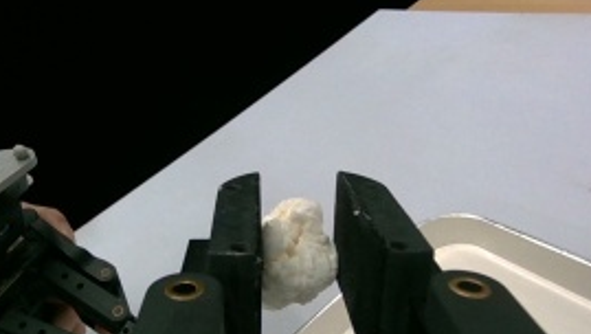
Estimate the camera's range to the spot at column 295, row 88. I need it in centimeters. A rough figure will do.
The spot at column 295, row 88 sits about 56 centimeters away.
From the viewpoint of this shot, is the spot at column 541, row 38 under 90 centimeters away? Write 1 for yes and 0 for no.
1
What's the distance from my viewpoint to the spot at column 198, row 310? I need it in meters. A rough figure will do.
Depth: 0.06 meters.
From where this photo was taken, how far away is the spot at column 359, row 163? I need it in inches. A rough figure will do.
I'd estimate 15 inches.
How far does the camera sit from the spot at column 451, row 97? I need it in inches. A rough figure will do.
It's roughly 16 inches from the lens.
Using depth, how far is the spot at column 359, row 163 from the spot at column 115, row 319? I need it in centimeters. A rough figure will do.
Approximately 23 centimeters.
